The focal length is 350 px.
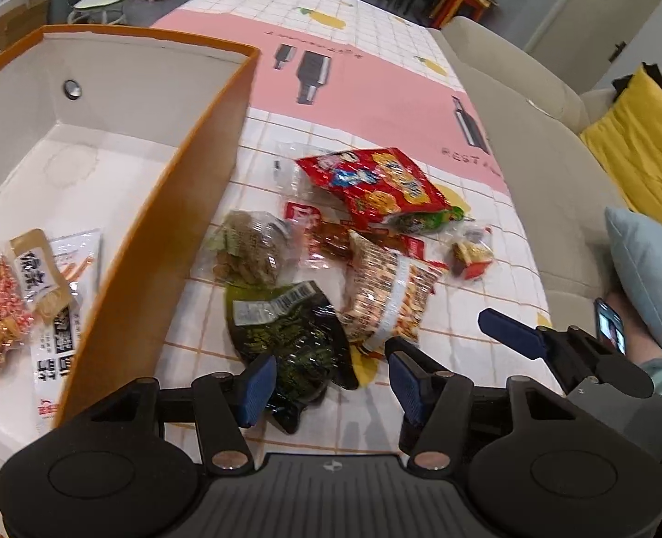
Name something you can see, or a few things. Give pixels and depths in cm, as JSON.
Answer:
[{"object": "dark green packet", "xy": [291, 339], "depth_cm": 19.9}]

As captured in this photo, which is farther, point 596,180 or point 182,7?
point 596,180

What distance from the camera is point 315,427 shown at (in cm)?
20.5

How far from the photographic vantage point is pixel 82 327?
0.168 metres

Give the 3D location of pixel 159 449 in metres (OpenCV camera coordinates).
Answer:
(-0.035, 0.037, 0.057)

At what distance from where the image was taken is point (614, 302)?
17.04 inches

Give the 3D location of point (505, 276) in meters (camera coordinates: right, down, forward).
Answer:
(0.189, 0.007, 0.340)

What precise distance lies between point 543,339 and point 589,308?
322 millimetres

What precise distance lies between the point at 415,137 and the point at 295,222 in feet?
0.792

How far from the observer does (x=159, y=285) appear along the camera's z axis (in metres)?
0.156

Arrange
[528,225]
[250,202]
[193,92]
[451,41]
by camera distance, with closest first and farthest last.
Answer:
[193,92] → [250,202] → [528,225] → [451,41]

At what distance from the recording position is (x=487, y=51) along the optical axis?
0.809 m

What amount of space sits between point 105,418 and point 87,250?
18.1 centimetres

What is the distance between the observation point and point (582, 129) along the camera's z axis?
35.90 inches

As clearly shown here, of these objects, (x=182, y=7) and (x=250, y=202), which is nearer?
(x=250, y=202)

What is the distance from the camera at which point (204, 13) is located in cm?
46.0

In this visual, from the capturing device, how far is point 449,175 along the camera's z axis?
1.323ft

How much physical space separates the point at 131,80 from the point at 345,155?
19.6 cm
